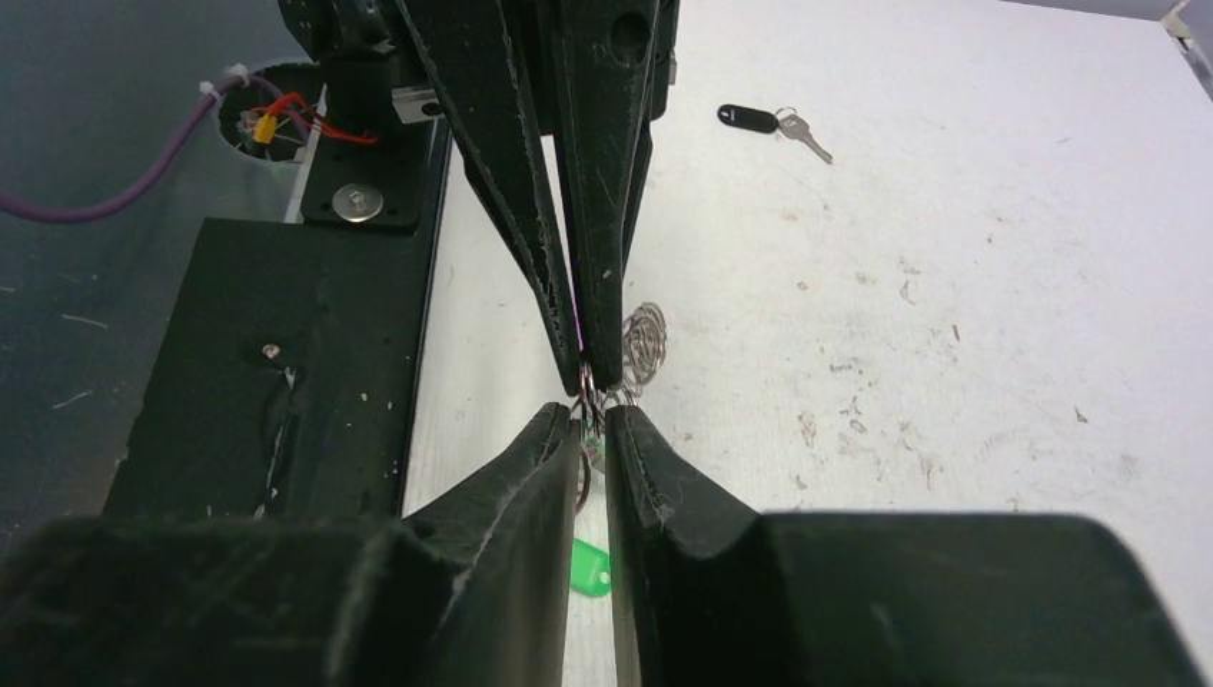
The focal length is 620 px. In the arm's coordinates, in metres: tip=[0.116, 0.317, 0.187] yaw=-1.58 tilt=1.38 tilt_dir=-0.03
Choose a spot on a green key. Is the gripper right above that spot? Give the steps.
Green key: at (587, 568)
Spot straight below the gripper: (544, 558)
Error right in the picture ≈ 0.021 m
Error up in the picture ≈ -0.005 m
Picture right, in the arm's axes = (cos(yaw), sin(yaw)) = (cos(-1.58), sin(-1.58)) = (-0.009, -1.000)
Picture up, in the arm's axes = (-sin(yaw), cos(yaw)) = (1.000, -0.009)
Move = error right × picture right + error up × picture up = 0.021 × (-0.009, -1.000) + (-0.005) × (1.000, -0.009) = (-0.005, -0.021) m
New position = tip + move = (0.116, 0.317) + (-0.005, -0.021) = (0.111, 0.296) m
Distance to move = √((-0.005)² + (-0.021)²) = 0.022 m
Lined up (within 0.02 m)? 0.022 ≥ 0.02, so no
